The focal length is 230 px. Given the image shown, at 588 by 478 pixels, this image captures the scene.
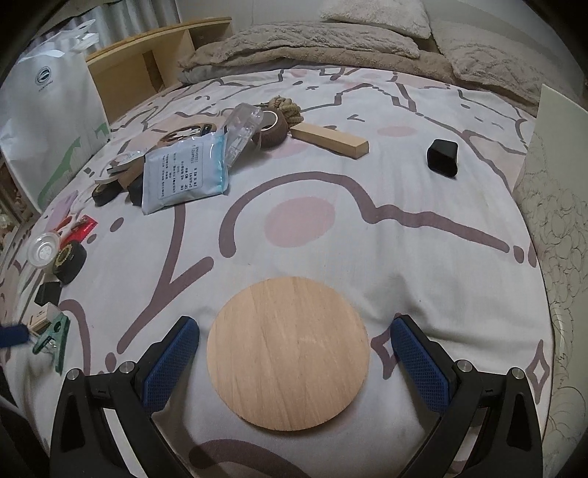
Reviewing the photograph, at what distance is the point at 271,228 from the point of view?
140mm

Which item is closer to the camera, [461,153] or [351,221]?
[351,221]

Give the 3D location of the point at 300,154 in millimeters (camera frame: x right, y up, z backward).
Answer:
(4, 90, -195)

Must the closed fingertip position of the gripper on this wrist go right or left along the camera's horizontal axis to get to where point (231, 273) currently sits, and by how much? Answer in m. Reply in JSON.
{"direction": "left", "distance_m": 0.037}

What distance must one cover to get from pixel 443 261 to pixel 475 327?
0.133ft

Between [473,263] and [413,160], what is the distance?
0.105 m

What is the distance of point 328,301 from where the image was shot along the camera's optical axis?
3.54 inches

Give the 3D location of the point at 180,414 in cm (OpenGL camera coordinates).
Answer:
(-5.5, -7.6, -7.7)

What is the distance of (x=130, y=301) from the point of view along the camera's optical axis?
12.2 centimetres

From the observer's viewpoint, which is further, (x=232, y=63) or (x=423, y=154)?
(x=232, y=63)

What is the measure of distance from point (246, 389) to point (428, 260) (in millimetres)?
107

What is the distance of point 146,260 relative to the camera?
0.469ft

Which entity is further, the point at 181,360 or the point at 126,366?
the point at 181,360

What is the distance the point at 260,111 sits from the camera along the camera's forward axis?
177mm

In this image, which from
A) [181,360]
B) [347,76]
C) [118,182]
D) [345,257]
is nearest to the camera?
[181,360]

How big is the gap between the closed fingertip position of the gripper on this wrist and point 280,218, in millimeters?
61

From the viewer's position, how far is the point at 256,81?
0.440 meters

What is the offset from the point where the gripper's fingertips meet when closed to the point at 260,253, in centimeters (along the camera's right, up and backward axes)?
(-2.2, 3.7, 0.0)

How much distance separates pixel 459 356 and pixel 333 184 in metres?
0.134

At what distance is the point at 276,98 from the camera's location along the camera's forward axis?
222 mm

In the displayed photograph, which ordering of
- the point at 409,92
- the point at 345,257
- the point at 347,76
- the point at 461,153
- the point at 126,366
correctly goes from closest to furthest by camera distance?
1. the point at 126,366
2. the point at 345,257
3. the point at 461,153
4. the point at 409,92
5. the point at 347,76

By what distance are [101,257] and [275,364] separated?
7.76 inches

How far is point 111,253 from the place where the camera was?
0.157 metres

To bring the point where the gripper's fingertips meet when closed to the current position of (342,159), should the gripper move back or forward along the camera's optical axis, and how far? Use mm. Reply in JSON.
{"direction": "forward", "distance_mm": 47}

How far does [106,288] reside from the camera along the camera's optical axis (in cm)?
13.3

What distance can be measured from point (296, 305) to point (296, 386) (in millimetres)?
33

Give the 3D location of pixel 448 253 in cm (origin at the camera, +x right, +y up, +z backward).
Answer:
(8.6, 0.0, -10.7)
